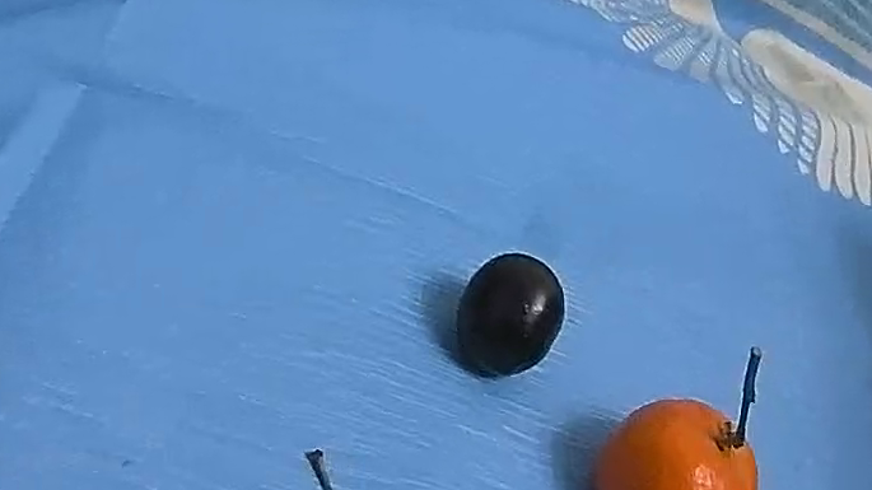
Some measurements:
- Work out how far the small dark round fruit at pixel (512, 306) is from the camera's viewpoint. Answer in metres. Answer in a sentence.
- The small dark round fruit at pixel (512, 306) has a depth from the camera of 0.219 m.
- The orange stemmed fruit at pixel (675, 472) is how far from the camera, in metres? Answer in a sentence.
- The orange stemmed fruit at pixel (675, 472) appears at a camera distance of 0.196 m.
- How wide is the small dark round fruit at pixel (512, 306), so I know how far to open the claw, in metres? Answer in a sentence.
- The breadth of the small dark round fruit at pixel (512, 306) is about 0.026 m.
